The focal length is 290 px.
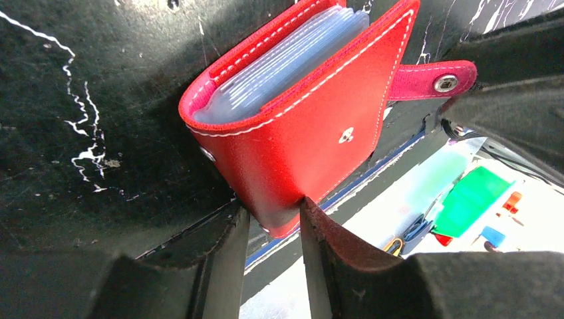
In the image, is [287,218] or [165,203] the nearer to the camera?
[165,203]

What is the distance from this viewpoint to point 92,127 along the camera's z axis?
76 mm

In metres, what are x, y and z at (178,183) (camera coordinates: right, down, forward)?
(-0.037, 0.008, 0.108)

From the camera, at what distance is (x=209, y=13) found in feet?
0.259

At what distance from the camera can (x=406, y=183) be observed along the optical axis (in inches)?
13.65

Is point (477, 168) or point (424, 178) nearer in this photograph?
point (424, 178)

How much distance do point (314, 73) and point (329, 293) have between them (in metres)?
0.054

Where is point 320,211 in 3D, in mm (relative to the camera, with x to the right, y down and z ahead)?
(17, 19, 111)

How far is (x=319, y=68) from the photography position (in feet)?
0.250

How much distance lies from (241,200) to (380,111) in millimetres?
74

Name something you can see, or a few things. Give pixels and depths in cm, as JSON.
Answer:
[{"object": "card holder", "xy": [312, 139], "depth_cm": 10.1}]

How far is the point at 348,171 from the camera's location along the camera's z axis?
0.159 m

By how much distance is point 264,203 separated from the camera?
117 mm

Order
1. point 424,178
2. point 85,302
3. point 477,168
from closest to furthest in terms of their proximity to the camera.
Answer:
point 85,302
point 424,178
point 477,168

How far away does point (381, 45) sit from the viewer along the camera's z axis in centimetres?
8.4

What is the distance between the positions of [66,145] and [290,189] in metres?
0.075

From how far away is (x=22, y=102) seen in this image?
0.063 metres

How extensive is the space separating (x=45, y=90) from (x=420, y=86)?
0.134 metres
